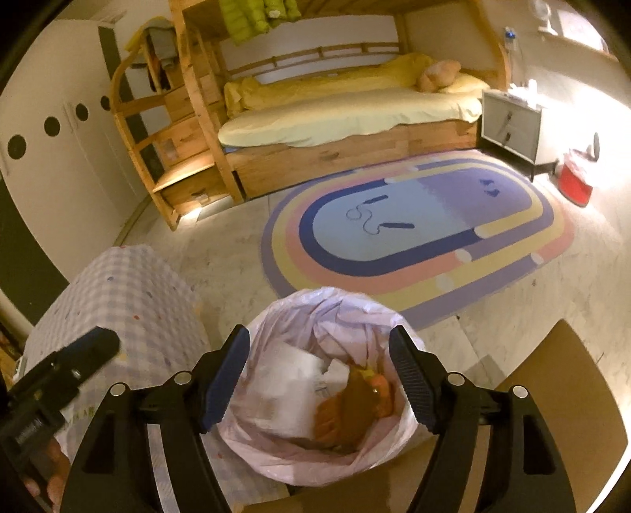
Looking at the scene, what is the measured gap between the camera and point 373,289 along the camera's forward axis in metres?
0.67

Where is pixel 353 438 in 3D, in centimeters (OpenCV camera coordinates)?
(5.4, 26.4, 31.2)

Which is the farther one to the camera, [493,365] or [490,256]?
[490,256]

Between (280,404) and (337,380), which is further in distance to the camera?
(337,380)

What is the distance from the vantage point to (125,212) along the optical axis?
4.747 ft

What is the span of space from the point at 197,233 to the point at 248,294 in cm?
60.3

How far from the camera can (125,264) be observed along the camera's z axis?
13.04 inches

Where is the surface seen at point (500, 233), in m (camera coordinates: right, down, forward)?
(0.660, -0.130, 0.700)

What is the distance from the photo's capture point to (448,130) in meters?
1.09

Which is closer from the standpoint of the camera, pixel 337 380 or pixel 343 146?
pixel 337 380

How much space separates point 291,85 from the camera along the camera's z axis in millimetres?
1646

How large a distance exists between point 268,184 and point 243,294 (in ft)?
2.14

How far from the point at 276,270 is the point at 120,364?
0.64 meters

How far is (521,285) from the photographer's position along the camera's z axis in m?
0.55

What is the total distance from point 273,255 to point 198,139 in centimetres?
100.0

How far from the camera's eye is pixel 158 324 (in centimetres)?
31.0

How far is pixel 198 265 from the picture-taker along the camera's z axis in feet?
3.06

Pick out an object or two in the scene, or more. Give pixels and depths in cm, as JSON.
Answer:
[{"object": "white plastic bag", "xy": [288, 399], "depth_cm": 35.8}, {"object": "pale pink bag", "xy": [276, 470], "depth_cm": 19.5}, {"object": "checked blue cloth", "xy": [118, 300], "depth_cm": 25.8}, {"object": "brown knife sheath", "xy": [355, 410], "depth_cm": 33.7}]
